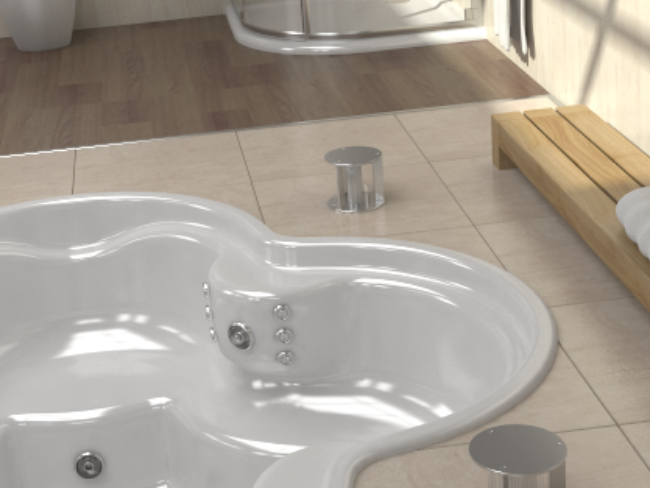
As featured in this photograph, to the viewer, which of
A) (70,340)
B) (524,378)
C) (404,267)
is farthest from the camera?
(70,340)

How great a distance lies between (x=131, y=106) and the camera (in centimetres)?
463

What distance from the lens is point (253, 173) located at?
3898 mm

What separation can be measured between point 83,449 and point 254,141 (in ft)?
3.75

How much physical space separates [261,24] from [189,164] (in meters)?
1.39

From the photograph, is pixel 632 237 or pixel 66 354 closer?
pixel 632 237

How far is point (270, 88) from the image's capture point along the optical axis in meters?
4.72

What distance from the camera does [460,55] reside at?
4.95 metres

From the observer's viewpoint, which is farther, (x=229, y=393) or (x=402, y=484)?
(x=229, y=393)

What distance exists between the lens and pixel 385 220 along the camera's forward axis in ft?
11.5

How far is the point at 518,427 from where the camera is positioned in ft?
7.41

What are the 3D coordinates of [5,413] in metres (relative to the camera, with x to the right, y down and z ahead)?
(-0.81, 0.43, 3.50)

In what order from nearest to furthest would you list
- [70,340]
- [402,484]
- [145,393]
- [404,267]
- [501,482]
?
[501,482] → [402,484] → [404,267] → [145,393] → [70,340]

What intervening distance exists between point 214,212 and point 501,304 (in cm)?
88

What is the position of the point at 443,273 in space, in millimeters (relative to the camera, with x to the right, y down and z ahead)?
(271, 67, 3228)

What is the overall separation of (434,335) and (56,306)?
1.13 meters

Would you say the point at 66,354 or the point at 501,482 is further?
the point at 66,354

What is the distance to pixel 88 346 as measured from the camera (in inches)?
149

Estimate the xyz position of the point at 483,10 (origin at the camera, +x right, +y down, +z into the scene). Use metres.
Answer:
(0.59, -0.87, 5.12)

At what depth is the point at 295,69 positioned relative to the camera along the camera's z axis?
4.93m

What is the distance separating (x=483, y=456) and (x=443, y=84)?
2.57 meters

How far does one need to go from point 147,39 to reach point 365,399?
260cm

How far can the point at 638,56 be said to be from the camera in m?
3.61
